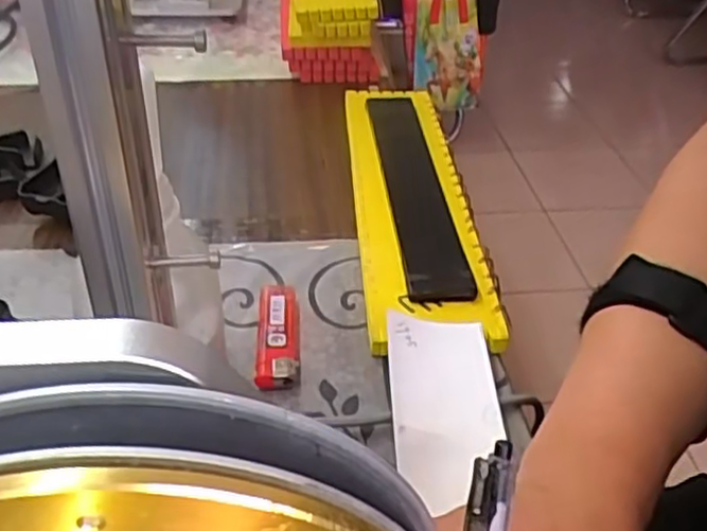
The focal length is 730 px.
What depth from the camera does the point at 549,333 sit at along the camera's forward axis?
147.6 cm

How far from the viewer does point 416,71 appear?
1745mm

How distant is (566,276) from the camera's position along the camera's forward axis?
157.4 cm

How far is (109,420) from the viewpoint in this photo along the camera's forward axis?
119 millimetres

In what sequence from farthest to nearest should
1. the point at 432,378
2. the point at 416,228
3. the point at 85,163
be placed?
1. the point at 416,228
2. the point at 432,378
3. the point at 85,163

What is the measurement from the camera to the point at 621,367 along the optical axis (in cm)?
32.9

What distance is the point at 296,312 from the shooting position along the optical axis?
0.452 m

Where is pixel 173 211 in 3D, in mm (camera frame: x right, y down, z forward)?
(-83, -25, 337)

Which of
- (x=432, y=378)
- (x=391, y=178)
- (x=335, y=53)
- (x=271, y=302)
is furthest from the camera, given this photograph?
(x=335, y=53)

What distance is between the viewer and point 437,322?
0.425 meters

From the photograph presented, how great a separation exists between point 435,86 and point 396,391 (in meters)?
1.493

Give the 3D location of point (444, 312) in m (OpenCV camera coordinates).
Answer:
(0.055, 0.028, 0.441)

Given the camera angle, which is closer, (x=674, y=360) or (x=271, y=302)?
(x=674, y=360)

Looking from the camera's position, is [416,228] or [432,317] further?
[416,228]

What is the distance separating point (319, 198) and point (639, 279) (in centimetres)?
27.3

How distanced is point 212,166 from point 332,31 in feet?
0.691

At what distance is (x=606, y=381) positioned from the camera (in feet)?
1.074

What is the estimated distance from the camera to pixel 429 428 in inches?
14.57

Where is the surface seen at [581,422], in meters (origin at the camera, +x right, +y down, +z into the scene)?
(0.096, 0.066, 0.311)

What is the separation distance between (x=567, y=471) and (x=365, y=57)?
528mm

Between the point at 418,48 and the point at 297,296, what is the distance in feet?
4.525

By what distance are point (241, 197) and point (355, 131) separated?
129 millimetres
